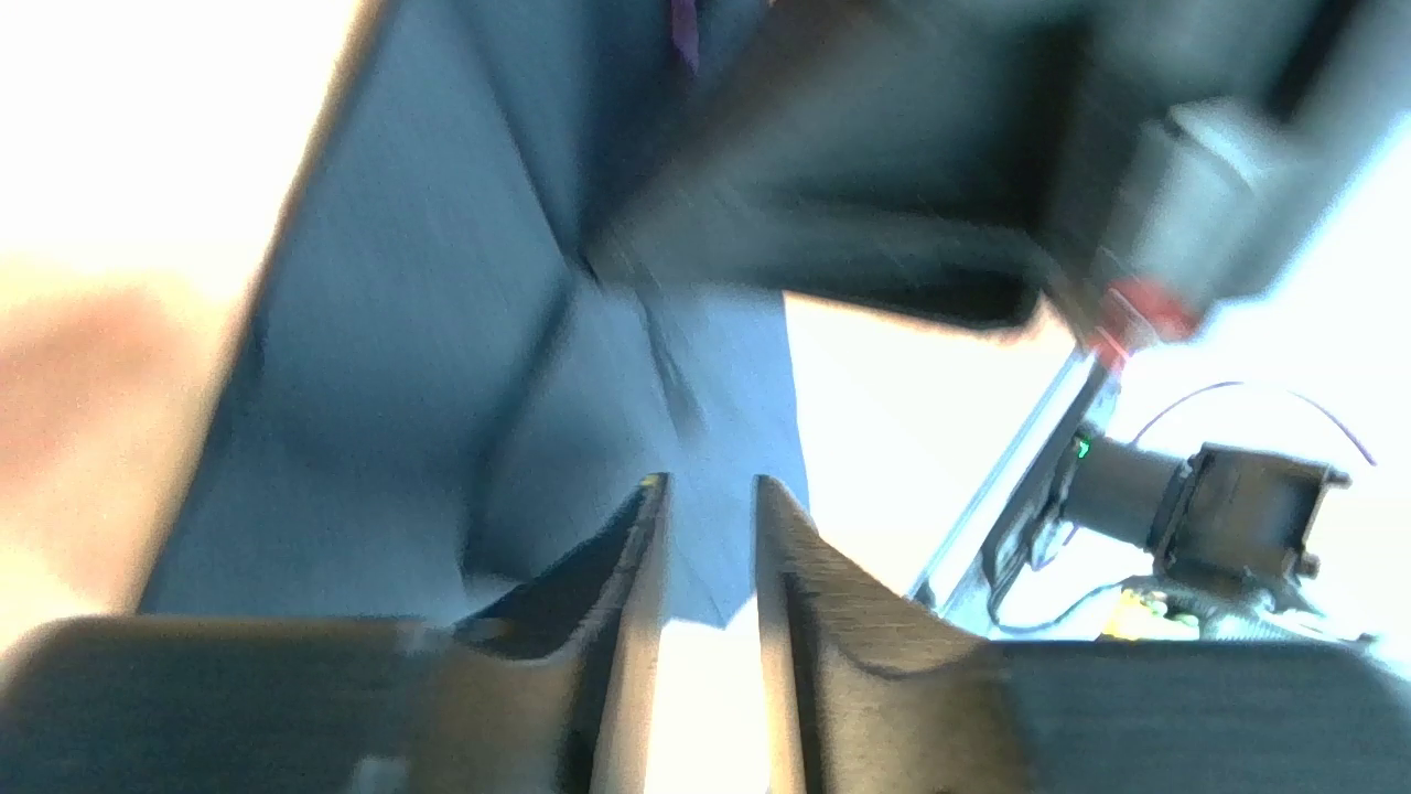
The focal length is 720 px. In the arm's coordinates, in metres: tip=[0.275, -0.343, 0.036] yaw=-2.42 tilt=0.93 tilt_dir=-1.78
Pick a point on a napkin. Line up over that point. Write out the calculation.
Napkin: pixel (415, 381)
Where the gripper would land: (641, 462)
Offset right in the image ≈ -0.048 m
Offset up in the image ≈ 0.032 m
Image right, in the arm's axes = (cos(yaw), sin(yaw)) = (cos(-2.42), sin(-2.42)) = (-0.751, -0.661)
Image up, in the arm's axes = (-sin(yaw), cos(yaw)) = (0.661, -0.751)
Move = offset right × image right + offset up × image up = -0.048 × (-0.751, -0.661) + 0.032 × (0.661, -0.751) = (0.057, 0.008) m
New position = tip + move = (0.275, -0.343) + (0.057, 0.008) = (0.332, -0.335) m
Distance to move = √(0.057² + 0.008²) = 0.058 m
Lined up already (within 0.02 m)? 0.058 ≥ 0.02, so no
